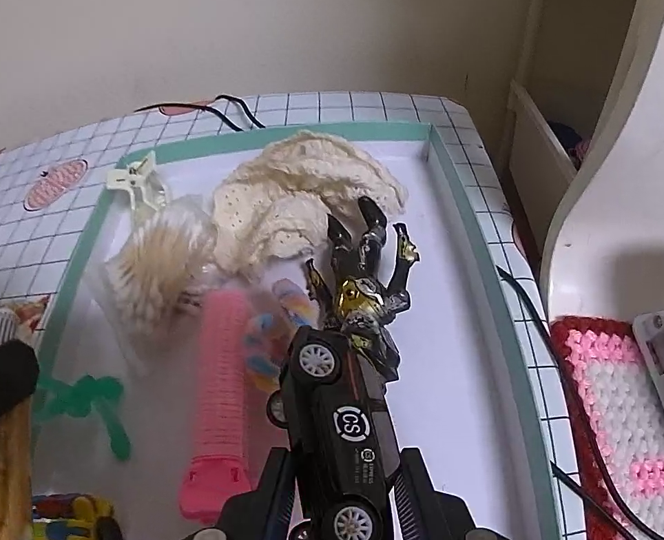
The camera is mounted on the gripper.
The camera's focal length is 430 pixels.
Give the depth of pixel (x=459, y=237) relative to the camera. Report lengths in inches.
Around 9.4 inches.
Check which of pixel (x=384, y=507) and pixel (x=569, y=239) is farther from the camera.
The farther one is pixel (x=569, y=239).
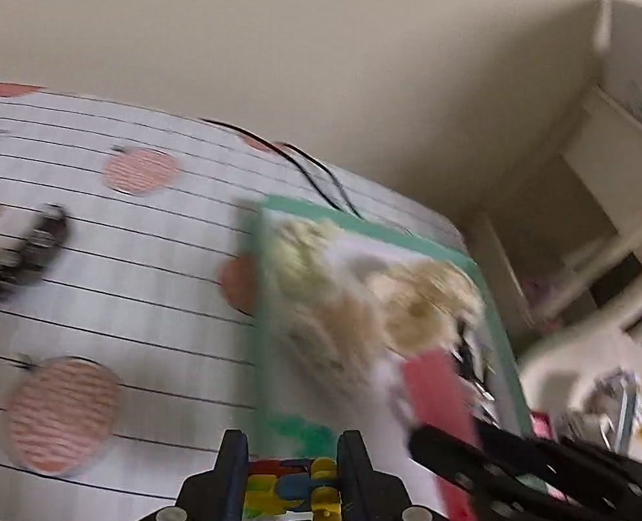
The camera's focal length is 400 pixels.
Give the depth of pixel (x=496, y=185) relative to the camera. Report lengths in inches.
Around 22.2 inches.
Check which of pixel (x=512, y=479) and pixel (x=231, y=115) is farther from the camera.
The farther one is pixel (x=231, y=115).
